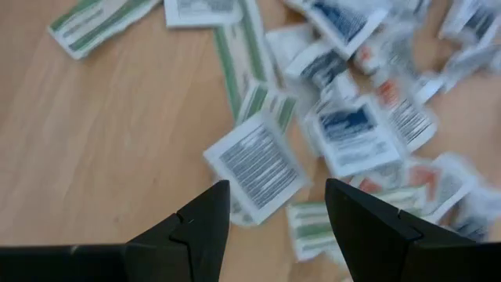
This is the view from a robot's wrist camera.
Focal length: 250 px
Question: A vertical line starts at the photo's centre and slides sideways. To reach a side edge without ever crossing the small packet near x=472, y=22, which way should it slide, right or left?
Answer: left

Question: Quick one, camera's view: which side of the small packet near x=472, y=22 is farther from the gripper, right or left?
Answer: right

